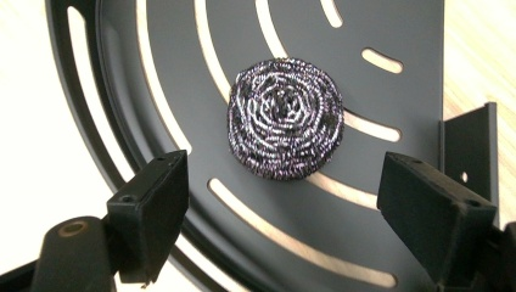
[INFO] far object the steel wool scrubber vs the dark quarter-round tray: the dark quarter-round tray
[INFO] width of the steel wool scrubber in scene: 54 mm
